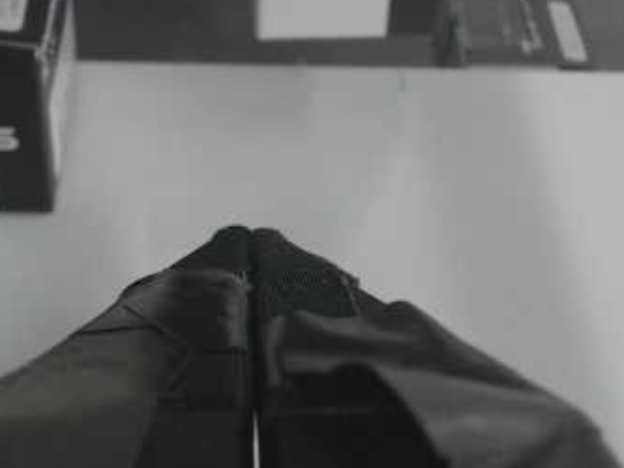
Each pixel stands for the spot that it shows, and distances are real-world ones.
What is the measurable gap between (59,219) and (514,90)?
14.0cm

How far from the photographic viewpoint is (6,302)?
0.924 ft

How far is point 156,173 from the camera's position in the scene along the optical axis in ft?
1.037

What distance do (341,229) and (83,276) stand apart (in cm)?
6.7

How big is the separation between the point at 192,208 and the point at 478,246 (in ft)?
0.244

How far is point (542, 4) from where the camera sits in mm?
466

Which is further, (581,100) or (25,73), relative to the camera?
(581,100)

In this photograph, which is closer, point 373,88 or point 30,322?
point 30,322

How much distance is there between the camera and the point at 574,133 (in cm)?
34.2

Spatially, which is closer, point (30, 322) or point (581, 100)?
point (30, 322)

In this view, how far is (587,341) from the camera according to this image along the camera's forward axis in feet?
0.946

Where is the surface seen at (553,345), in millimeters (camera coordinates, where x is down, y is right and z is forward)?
(27, 58, 287)

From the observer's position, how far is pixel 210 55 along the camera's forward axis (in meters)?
0.509

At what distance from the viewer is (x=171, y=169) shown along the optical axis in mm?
318

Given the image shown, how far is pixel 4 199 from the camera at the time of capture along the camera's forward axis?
297 mm

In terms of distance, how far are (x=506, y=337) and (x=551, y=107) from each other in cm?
9.1

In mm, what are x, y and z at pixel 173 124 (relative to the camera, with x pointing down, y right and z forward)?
(-30, -39, 330)

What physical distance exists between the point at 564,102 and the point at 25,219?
159 millimetres

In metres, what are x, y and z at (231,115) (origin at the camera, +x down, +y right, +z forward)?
(-0.034, -0.023, 0.335)

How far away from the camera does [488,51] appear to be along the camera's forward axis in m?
0.440

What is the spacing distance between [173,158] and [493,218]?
87 mm
